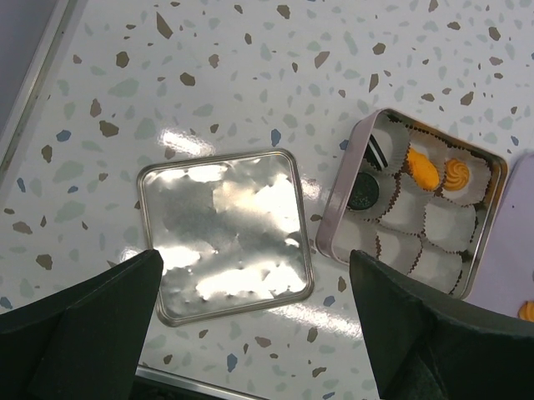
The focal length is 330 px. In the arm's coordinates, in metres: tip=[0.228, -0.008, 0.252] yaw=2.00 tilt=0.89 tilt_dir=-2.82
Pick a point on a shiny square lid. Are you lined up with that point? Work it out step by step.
Shiny square lid: pixel (226, 234)
Spot straight below the gripper: (235, 230)
Error right in the image: about -0.010 m
Error up in the image: about -0.004 m
Image right, in the arm's axes = (cos(yaw), sin(yaw)) = (cos(2.00), sin(2.00)) = (-0.416, 0.909)
Image up, in the arm's axes = (-sin(yaw), cos(yaw)) = (-0.909, -0.416)
Move = error right * image right + error up * image up = -0.010 * (-0.416, 0.909) + (-0.004) * (-0.909, -0.416) = (0.008, -0.007) m
Target = tip + move = (0.228, -0.008) + (0.008, -0.007) = (0.236, -0.015) m
Length of the move = sqrt(0.008^2 + (-0.007)^2) = 0.011 m
Lined up (within 0.02 m)? 0.011 < 0.02, so yes
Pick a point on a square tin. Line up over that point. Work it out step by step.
Square tin: pixel (333, 212)
Spot straight below the gripper: (235, 230)
Error right in the image: about 0.111 m
Error up in the image: about 0.022 m
Image right, in the arm's axes = (cos(yaw), sin(yaw)) = (cos(2.00), sin(2.00)) = (-0.416, 0.909)
Image up, in the arm's axes = (-sin(yaw), cos(yaw)) = (-0.909, -0.416)
Move = error right * image right + error up * image up = 0.111 * (-0.416, 0.909) + 0.022 * (-0.909, -0.416) = (-0.066, 0.092) m
Target = tip + move = (0.228, -0.008) + (-0.066, 0.092) = (0.162, 0.084) m
Length of the move = sqrt((-0.066)^2 + 0.092^2) = 0.113 m
Lined up before moving (within 0.02 m)? 0.113 >= 0.02, so no
